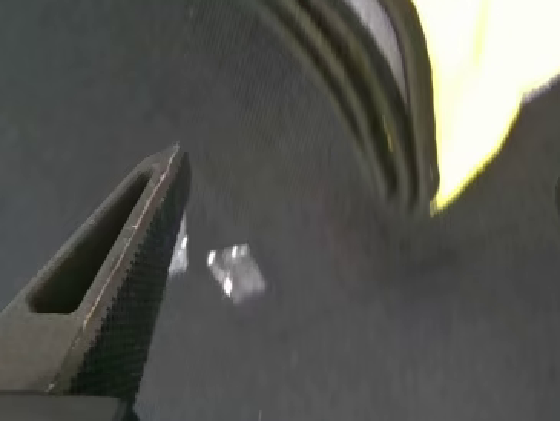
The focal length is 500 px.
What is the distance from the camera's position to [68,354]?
0.245ft

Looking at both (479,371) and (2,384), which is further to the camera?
(479,371)

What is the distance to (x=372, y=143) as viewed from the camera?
0.233 meters

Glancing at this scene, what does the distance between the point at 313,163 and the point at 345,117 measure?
2.6cm

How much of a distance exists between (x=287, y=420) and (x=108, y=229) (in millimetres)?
188

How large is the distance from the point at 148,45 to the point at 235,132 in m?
0.054

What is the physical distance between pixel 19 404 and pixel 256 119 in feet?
0.607

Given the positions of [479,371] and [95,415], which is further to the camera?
[479,371]

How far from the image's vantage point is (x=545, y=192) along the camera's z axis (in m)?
0.234

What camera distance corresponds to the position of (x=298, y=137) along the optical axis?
0.237 meters

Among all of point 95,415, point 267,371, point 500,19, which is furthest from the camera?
point 267,371

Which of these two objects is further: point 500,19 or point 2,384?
point 500,19

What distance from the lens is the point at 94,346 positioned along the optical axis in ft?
0.256

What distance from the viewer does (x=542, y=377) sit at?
0.243 m

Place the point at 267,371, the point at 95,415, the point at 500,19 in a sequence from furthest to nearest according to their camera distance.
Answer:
the point at 267,371
the point at 500,19
the point at 95,415

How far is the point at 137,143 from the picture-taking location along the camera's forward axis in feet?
0.772

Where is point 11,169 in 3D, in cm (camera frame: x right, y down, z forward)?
(-12.1, -1.8, 23.6)

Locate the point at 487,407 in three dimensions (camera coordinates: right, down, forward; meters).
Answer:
(0.108, 0.103, 0.246)

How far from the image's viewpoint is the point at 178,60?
9.18 inches

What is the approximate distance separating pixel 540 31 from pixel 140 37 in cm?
18.0

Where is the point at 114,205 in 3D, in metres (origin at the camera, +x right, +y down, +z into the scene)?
(-0.034, -0.001, 0.106)

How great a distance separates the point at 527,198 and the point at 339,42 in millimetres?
118

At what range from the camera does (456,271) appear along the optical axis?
0.787ft
